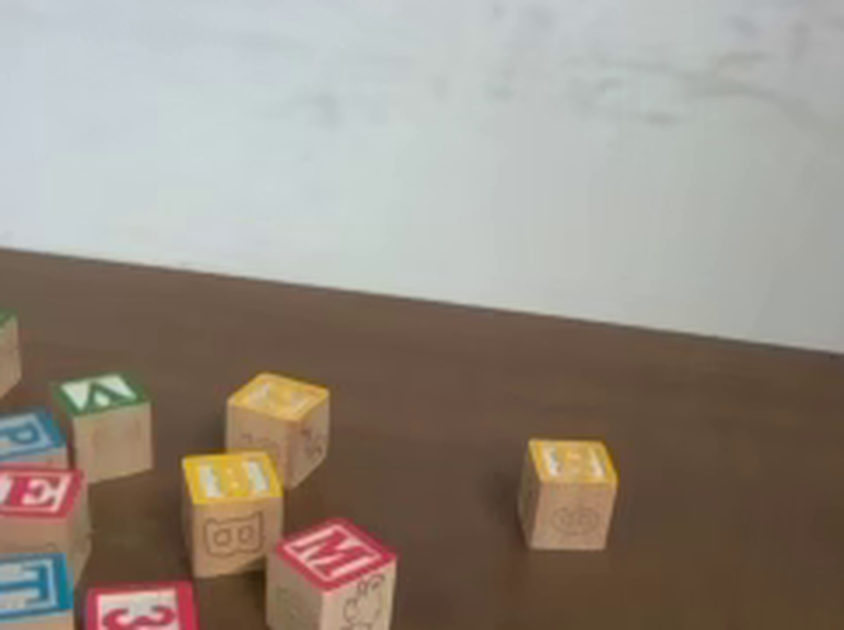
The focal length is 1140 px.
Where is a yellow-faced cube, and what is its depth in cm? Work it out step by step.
Location: (278, 407)
Edges: (230, 426), (328, 434)
Apparent span = √((328 − 230)² + (434 − 426)²) = 98 px
True span ≈ 3.9 cm
Distance = focal length × true span ÷ apparent span = 1140 × 3.9 ÷ 98 = 45.4 cm
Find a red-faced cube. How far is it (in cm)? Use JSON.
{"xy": [29, 509], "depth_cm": 36.4}
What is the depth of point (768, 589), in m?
0.430
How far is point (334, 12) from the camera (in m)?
0.549
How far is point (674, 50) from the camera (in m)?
0.553
